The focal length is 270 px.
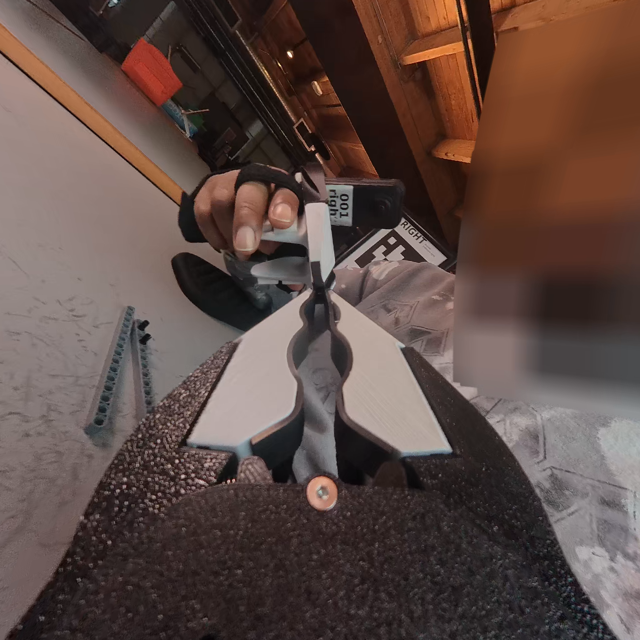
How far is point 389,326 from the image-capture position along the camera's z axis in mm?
350

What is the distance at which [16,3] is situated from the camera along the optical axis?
0.563m

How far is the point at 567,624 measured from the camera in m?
0.038

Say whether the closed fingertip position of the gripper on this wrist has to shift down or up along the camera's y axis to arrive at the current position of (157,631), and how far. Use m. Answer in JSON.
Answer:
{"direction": "down", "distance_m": 0.057}

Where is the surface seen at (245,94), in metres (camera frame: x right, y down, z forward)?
(-1.333, -4.017, 4.783)

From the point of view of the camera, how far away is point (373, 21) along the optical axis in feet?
9.787

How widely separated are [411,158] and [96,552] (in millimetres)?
4730

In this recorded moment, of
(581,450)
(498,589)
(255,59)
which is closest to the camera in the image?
(498,589)

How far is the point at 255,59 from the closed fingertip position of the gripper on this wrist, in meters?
6.518

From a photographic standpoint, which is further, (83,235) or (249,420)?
(83,235)

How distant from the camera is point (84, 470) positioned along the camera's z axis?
133 millimetres

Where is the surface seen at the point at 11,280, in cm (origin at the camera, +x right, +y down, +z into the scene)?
(-19.7, -2.5, 17.1)

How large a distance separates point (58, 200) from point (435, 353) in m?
0.421

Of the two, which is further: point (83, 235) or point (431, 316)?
point (431, 316)

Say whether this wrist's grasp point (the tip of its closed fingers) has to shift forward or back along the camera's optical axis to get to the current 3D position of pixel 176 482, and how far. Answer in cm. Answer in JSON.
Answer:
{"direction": "back", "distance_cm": 9.6}

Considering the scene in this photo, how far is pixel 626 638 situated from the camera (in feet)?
0.503

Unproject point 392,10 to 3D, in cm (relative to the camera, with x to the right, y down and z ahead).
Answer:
(80.7, -346.3, 300.4)

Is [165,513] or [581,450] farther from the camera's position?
[581,450]

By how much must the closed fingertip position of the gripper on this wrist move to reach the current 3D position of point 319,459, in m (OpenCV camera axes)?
(0.000, 0.145, 0.100)

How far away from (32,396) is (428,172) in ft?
16.213

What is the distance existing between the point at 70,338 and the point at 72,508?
105 millimetres

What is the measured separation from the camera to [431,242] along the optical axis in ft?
2.507

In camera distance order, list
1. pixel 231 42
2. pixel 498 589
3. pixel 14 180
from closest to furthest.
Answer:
pixel 498 589 → pixel 14 180 → pixel 231 42

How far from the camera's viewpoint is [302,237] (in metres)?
0.174

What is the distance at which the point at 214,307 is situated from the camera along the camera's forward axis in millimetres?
348

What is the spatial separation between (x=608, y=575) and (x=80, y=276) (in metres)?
0.429

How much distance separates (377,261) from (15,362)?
42.6 centimetres
